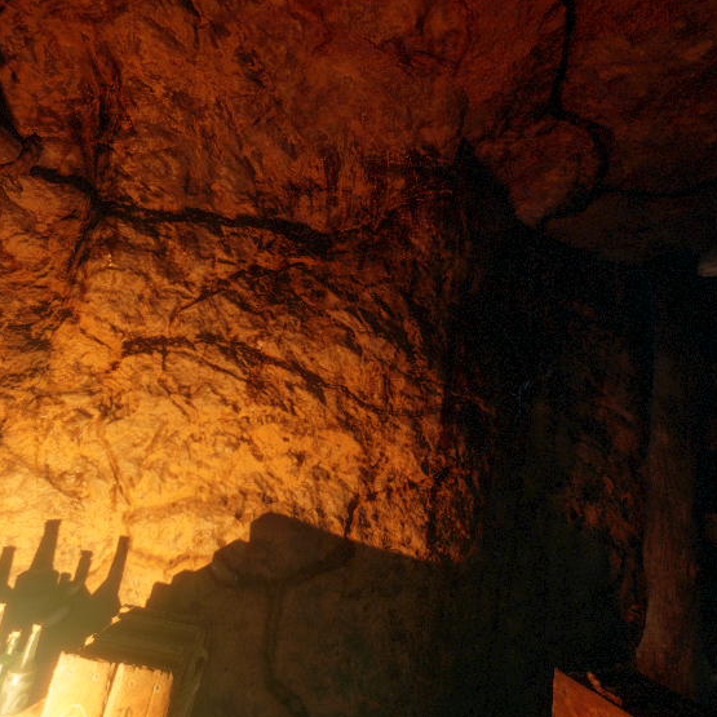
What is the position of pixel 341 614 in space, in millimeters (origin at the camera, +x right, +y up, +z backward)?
(-116, -1754, -2923)

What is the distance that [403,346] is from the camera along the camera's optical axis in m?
3.21

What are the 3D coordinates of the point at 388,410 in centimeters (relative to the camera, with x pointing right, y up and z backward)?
(23, -39, -318)

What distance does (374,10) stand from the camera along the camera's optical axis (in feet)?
6.75

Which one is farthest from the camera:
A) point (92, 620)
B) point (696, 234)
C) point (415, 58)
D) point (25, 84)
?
point (696, 234)

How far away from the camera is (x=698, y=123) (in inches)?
91.7

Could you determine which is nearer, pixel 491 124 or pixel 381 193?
pixel 491 124

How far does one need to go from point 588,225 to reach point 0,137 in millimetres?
4366

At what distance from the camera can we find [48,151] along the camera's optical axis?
112 inches

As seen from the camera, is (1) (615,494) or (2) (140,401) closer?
(2) (140,401)

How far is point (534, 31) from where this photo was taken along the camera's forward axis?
202 cm

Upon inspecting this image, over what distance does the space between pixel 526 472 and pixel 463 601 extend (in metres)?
1.14

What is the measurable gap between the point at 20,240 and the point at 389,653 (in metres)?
3.84

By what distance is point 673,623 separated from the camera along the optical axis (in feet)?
10.2

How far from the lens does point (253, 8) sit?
221cm

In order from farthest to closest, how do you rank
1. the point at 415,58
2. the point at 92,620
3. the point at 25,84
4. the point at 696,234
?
the point at 696,234
the point at 92,620
the point at 25,84
the point at 415,58

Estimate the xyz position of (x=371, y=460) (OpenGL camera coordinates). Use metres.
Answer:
(0.10, -0.76, -3.15)

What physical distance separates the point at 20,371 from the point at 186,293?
1.23 m

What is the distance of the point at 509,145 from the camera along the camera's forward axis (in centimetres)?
287

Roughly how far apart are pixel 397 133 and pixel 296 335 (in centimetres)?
163

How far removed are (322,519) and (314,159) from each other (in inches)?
109

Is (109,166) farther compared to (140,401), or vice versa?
(140,401)

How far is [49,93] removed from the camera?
8.74 feet
